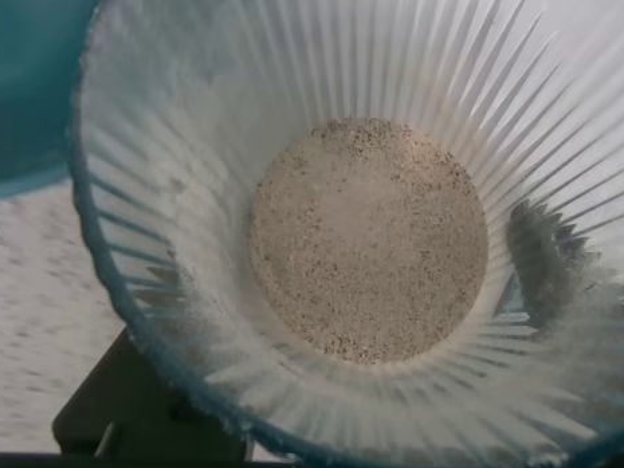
less depth (the surface at (82, 287) vs the surface at (74, 42)): The surface at (74, 42)
nearest to cam (the surface at (108, 339)|the surface at (16, 238)): The surface at (16, 238)
the surface at (66, 51) distance from lens: 19.0 centimeters
